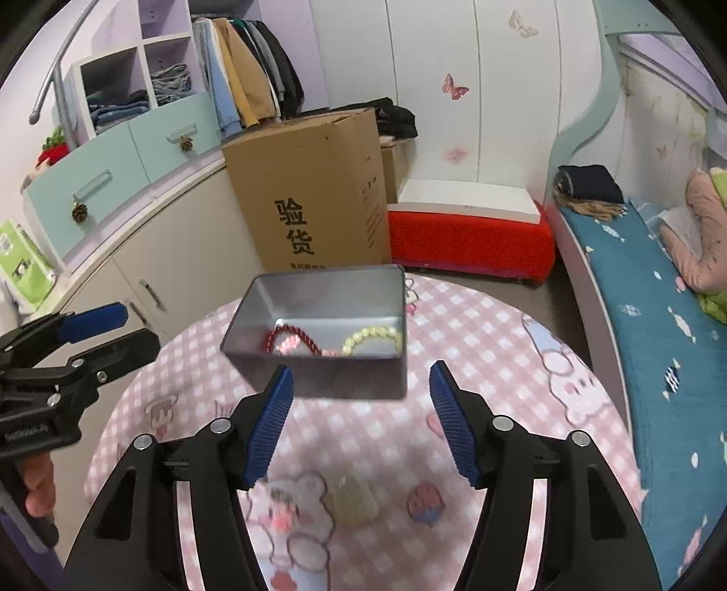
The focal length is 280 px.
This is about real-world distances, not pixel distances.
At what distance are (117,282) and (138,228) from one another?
0.16m

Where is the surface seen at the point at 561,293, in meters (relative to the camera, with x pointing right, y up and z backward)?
(1.034, 0.046, -1.163)

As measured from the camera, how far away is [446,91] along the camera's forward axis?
99.3cm

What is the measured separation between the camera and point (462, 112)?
104.5 centimetres

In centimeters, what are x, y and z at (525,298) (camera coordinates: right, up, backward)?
(80.6, 2.2, -118.9)

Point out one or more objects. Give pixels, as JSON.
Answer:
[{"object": "pale yellow bead bracelet", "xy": [374, 333]}, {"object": "red bead bracelet", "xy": [304, 338]}]

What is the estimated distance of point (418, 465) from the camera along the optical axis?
182mm

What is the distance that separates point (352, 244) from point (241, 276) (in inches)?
17.95

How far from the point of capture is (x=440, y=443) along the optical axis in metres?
0.19

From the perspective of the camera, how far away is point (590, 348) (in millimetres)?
657

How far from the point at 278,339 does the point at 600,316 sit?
87.6 cm

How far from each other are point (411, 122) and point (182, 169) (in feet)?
3.17

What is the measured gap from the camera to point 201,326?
32.6cm

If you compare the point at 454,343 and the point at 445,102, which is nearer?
the point at 454,343

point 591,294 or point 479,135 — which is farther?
point 479,135

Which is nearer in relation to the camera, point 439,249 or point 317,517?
point 317,517

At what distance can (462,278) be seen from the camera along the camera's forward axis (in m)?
1.35

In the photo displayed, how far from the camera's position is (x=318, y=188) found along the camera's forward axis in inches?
30.87
